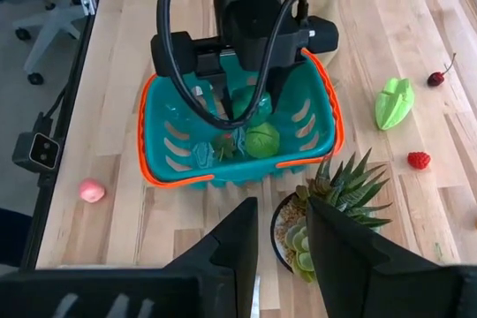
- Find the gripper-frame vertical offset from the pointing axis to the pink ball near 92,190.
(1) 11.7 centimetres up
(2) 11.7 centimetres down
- 2
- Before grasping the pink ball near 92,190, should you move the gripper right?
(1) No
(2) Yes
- 1
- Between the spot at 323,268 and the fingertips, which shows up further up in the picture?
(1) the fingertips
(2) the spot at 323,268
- 1
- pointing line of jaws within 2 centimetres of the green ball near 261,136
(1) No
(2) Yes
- 1
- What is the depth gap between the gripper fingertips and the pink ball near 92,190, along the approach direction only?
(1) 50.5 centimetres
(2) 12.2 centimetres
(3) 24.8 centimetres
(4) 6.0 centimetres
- 3
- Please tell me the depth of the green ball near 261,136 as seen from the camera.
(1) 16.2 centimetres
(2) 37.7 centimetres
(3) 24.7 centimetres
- 2
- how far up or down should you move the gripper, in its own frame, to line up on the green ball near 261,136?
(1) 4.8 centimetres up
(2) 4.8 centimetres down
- 2
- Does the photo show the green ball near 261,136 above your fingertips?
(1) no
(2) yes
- 2
